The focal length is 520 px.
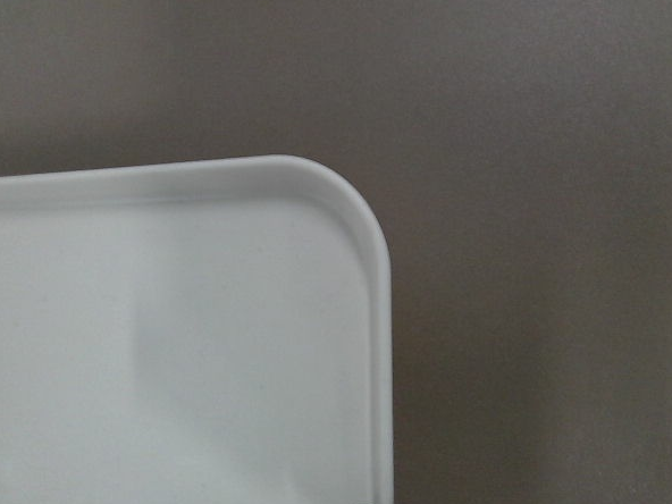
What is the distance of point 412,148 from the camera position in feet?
0.748

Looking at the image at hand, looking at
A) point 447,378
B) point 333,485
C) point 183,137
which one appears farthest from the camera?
point 183,137

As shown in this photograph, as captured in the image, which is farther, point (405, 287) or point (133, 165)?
point (133, 165)

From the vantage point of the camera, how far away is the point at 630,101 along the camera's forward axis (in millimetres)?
210

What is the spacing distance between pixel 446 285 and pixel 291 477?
10.0 cm

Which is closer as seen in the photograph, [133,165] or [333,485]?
[333,485]

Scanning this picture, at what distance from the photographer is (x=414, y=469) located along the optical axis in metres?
0.226

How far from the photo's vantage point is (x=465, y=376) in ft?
0.728

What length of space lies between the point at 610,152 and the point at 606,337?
2.95 inches

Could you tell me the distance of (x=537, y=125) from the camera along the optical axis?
21.7cm

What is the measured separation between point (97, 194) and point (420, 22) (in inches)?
6.32

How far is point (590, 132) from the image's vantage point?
0.699ft

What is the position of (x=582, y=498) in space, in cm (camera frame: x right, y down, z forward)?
(10.0, 10.0, 21.1)

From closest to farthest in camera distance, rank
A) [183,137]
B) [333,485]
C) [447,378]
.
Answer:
[333,485] → [447,378] → [183,137]

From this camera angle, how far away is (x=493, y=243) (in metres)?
0.220

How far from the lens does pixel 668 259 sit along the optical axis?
0.206 meters

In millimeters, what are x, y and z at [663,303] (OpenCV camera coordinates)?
(130, 20, 206)

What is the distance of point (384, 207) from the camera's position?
9.07 inches

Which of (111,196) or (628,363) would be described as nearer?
(628,363)

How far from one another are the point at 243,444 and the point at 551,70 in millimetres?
197

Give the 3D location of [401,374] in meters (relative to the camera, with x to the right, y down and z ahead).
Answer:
(0.028, 0.053, 0.228)

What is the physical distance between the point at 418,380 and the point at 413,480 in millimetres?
43

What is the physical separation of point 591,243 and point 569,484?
9.9 cm
